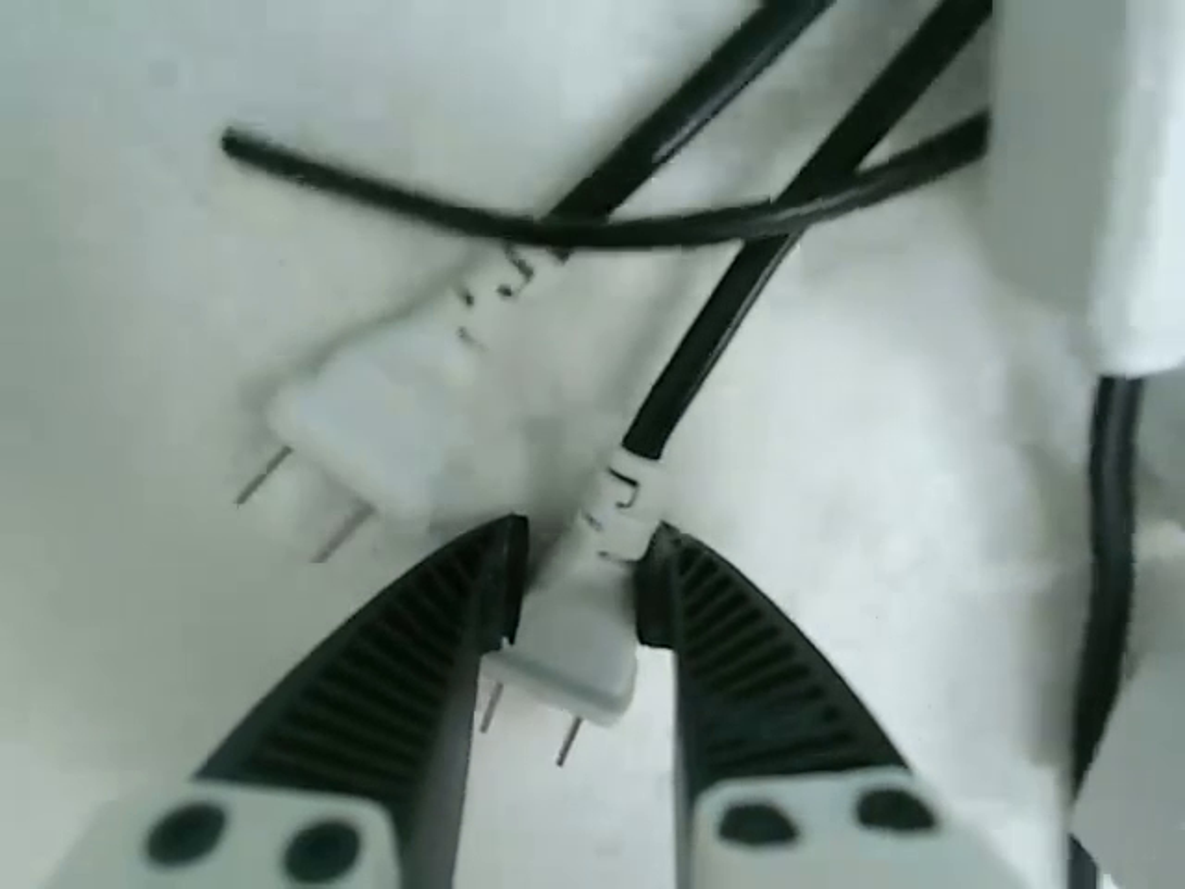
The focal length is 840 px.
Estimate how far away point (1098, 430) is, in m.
0.122
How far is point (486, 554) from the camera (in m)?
0.121
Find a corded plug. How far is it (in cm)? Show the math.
Location: (574, 652)
Edges: (545, 700), (662, 509)
Size in pixels = sqrt((662 - 545)^2 + (700 - 509)^2) = 224 px
Real size ≈ 3.6 cm
Distance from the camera = focal length * real size / size in pixels = 840 * 3.6 / 224 = 13.5 cm
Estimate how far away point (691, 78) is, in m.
0.106
